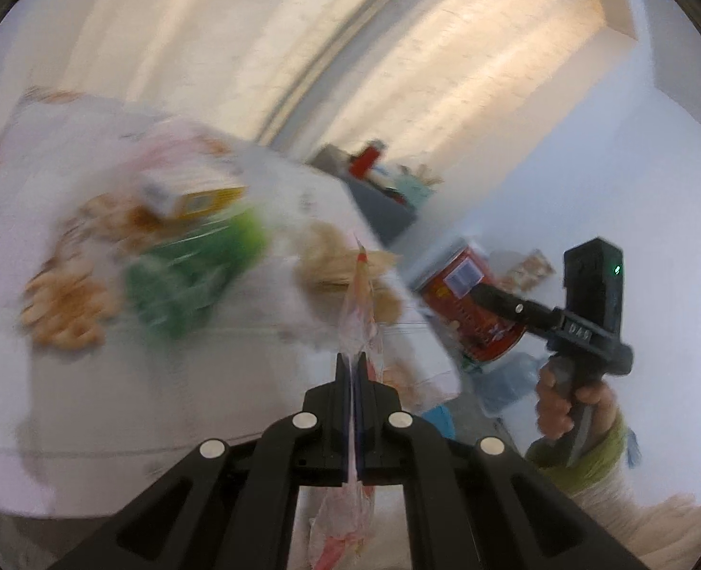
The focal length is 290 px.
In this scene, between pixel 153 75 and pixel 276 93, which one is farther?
pixel 276 93

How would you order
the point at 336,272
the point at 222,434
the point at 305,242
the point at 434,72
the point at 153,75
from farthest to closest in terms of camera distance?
the point at 434,72, the point at 153,75, the point at 305,242, the point at 336,272, the point at 222,434

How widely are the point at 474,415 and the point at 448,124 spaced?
1549 mm

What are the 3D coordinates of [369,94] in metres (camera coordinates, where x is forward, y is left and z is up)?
(1.069, -0.085, 0.815)

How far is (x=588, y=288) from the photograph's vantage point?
184 millimetres

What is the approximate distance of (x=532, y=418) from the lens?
4.556ft

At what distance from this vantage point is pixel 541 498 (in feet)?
0.143

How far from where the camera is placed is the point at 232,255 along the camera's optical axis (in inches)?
8.28

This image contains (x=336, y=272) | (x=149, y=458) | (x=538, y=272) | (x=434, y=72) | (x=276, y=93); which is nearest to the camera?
(x=149, y=458)

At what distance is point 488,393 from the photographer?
145.9 cm

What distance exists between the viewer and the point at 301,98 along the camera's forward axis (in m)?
0.922

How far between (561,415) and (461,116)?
5.180 feet

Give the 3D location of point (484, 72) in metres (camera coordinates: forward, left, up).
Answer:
(1.081, -0.679, 1.072)

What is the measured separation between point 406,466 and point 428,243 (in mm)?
1527

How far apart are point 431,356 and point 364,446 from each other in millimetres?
380

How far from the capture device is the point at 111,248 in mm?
187

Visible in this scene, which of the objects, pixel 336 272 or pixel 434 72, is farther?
pixel 434 72

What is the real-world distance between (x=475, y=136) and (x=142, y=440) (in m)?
1.723

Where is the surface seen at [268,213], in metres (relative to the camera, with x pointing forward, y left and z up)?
(0.384, 0.112, 0.098)

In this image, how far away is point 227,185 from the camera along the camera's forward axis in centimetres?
27.4

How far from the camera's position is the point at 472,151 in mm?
1390

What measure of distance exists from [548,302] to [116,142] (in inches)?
74.61

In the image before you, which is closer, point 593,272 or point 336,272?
point 593,272
